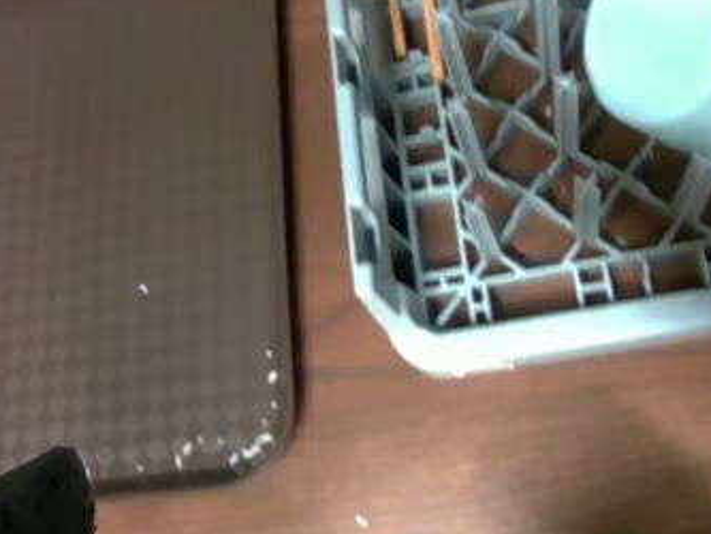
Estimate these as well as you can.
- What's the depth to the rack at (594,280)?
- about 37.3 centimeters
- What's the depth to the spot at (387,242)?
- about 35.0 centimeters
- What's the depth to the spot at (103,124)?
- about 51.3 centimeters
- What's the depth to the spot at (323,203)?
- about 44.6 centimeters
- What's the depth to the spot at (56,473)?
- about 9.1 centimeters
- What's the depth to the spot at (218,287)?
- about 45.1 centimeters
